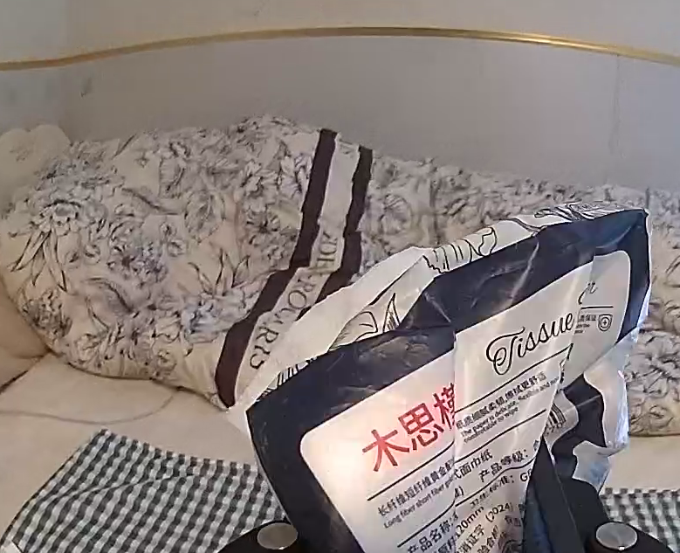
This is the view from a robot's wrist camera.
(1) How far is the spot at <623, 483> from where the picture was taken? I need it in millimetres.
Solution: 558 millimetres
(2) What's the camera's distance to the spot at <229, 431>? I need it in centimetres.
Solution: 73.2 centimetres
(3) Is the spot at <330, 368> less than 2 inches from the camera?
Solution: No
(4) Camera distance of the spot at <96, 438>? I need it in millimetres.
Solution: 665 millimetres
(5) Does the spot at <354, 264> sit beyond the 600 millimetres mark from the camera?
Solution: Yes
